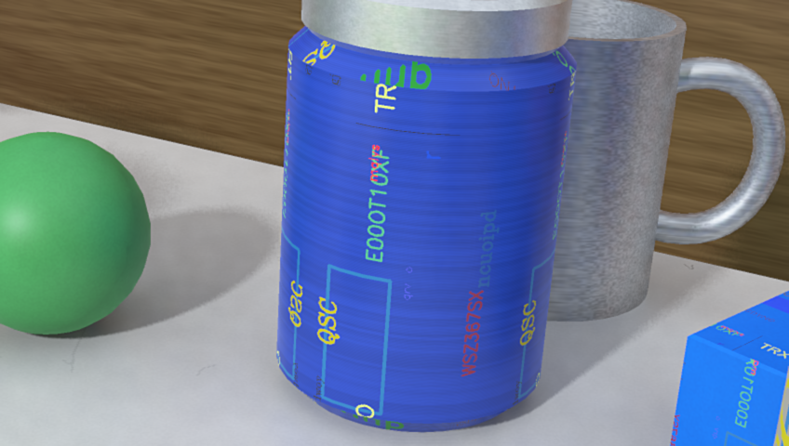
Between the ball located at (x=66, y=232) and the spot at pixel (x=426, y=264), the distance is 10 cm.
The z-distance from the camera to the ball located at (x=66, y=232) is 35 cm.
In the real scene, the spot at pixel (x=36, y=276) and the jar located at (x=421, y=205) are separated by 11 cm, point to point.
The spot at pixel (x=585, y=151) sits deeper in the scene than the spot at pixel (x=332, y=248), by 7 cm.
Comparing the spot at pixel (x=607, y=272) and the spot at pixel (x=426, y=264), the more distant object is the spot at pixel (x=607, y=272).
Measured from the camera, the jar located at (x=421, y=205) is 32 cm away.
The estimated distance from the spot at pixel (x=445, y=376) to the spot at pixel (x=585, y=151) is 10 cm.
The photo places the spot at pixel (x=532, y=389) at a depth of 36 cm.
